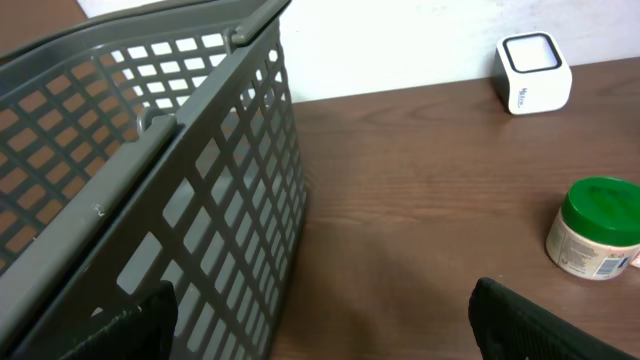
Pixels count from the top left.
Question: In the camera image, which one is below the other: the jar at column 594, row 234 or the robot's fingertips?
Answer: The robot's fingertips

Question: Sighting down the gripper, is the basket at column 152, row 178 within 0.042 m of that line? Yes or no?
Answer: No

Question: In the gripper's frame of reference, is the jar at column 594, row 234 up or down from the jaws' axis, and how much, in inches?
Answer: Down 3.7 in

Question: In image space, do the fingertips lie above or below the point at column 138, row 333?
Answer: Above

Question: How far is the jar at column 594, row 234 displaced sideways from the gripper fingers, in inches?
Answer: Right 9.4 in

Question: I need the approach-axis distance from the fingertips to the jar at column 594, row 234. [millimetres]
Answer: 162 mm

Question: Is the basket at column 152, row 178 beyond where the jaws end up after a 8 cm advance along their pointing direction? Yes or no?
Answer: No

